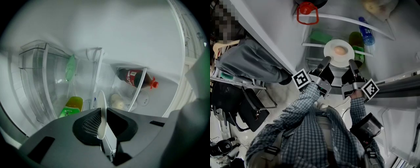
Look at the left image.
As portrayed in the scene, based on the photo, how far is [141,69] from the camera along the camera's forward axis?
202 mm

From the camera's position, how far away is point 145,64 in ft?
0.472

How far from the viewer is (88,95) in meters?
0.454

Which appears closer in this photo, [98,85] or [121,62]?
[121,62]

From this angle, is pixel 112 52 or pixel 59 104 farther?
pixel 59 104

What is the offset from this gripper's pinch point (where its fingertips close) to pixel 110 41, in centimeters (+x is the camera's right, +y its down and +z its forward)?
(0.7, -14.3, -2.5)

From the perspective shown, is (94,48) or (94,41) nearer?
(94,41)

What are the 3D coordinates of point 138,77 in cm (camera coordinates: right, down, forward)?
(17.3, -3.4, 21.4)

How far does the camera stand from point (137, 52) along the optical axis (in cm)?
9.1

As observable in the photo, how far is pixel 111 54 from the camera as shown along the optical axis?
0.164 metres

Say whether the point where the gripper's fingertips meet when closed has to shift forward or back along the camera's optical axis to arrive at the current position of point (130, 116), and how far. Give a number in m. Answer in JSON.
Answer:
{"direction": "back", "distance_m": 0.050}

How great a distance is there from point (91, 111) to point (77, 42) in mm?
172

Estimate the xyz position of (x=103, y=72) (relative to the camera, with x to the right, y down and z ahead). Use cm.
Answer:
(-0.3, -9.6, 42.0)

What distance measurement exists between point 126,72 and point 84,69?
314 millimetres

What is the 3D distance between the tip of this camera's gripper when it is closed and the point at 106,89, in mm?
372

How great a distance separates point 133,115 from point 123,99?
0.360 meters

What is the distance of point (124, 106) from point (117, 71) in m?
0.313

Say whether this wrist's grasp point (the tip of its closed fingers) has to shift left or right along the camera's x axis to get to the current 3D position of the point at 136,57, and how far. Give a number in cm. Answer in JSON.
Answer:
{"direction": "right", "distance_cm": 9.0}

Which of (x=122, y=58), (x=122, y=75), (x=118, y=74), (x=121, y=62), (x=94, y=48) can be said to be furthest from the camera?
(x=118, y=74)

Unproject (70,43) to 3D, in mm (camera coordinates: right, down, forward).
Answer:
(-97, -119, 103)

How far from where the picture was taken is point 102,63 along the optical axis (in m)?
0.389

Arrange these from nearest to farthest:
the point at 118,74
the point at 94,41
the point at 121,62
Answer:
the point at 94,41
the point at 121,62
the point at 118,74

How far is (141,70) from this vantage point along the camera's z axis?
208mm

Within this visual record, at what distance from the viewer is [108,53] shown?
15.7 cm

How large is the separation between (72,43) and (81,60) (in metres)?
0.265

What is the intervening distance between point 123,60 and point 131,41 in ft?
0.449

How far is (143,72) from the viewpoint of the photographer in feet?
0.612
